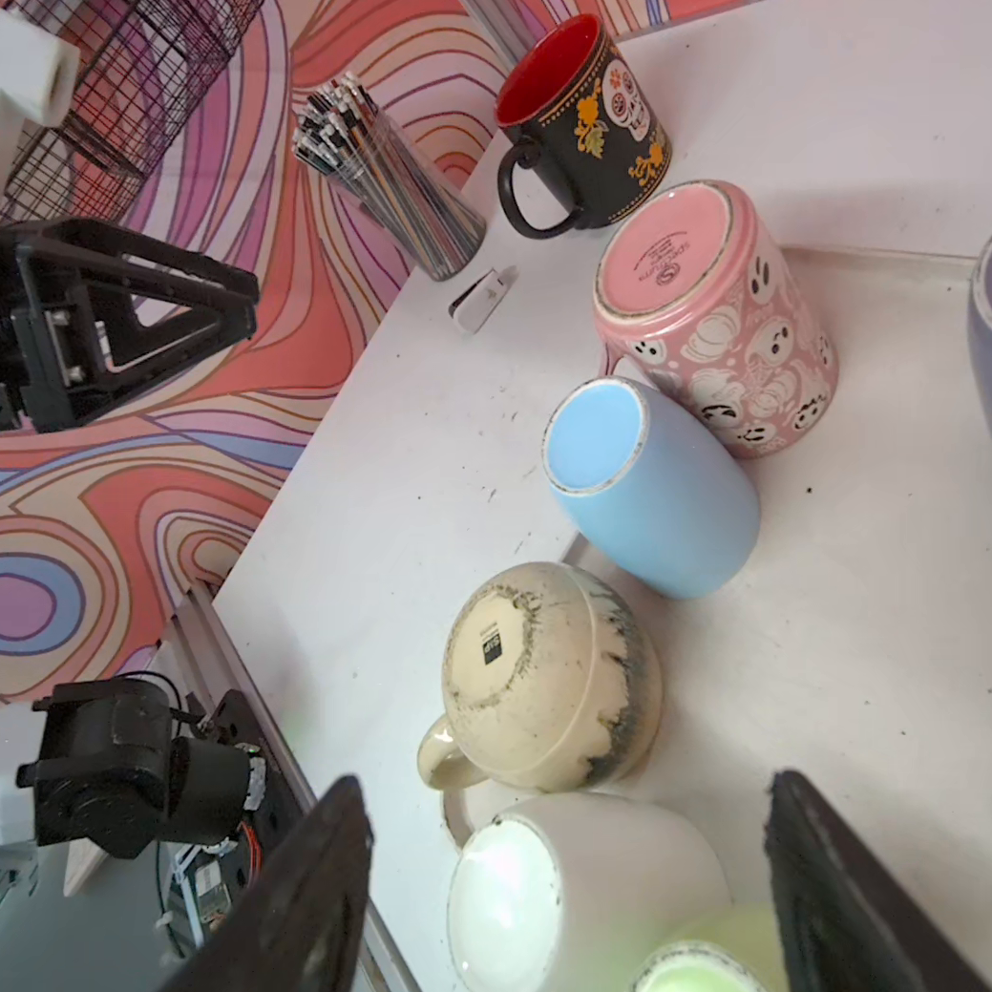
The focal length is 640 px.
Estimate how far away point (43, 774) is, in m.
0.378
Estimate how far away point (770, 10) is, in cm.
54.7
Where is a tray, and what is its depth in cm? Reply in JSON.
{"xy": [965, 642], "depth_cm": 25.9}
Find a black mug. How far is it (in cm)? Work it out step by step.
Location: (577, 120)
Edges: (498, 174), (640, 92)
Size in the image = √((640 - 498)² + (174 - 92)²) = 164 px
Real size ≈ 12.5 cm
Distance from the camera = focal length × real size / size in the image = 640 × 12.5 / 164 = 48.8 cm
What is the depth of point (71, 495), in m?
0.645
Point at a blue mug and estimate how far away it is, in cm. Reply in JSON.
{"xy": [653, 490], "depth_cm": 27.9}
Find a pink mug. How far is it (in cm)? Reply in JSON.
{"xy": [698, 304], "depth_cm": 27.3}
